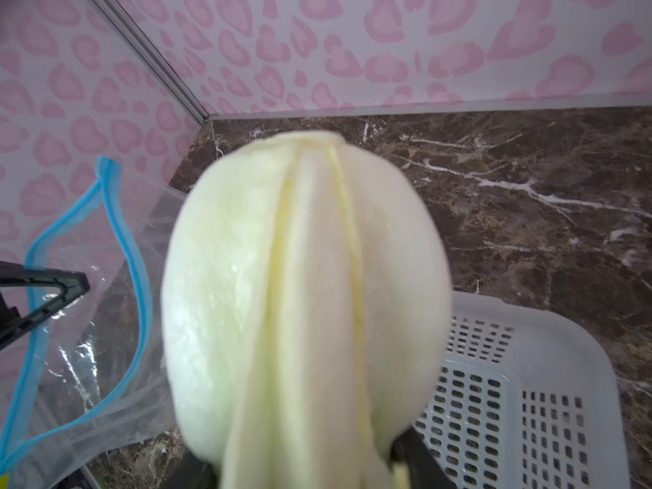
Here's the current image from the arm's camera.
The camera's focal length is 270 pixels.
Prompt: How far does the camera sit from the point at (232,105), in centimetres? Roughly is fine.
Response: ~70 cm.

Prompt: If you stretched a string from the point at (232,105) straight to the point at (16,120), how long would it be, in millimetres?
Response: ~422 mm.

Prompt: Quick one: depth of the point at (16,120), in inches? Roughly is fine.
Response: ~19 in.

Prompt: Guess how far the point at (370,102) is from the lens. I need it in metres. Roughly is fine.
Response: ~0.54 m.

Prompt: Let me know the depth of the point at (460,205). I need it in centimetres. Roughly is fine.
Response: ~39 cm.

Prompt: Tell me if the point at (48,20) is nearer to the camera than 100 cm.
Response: Yes.

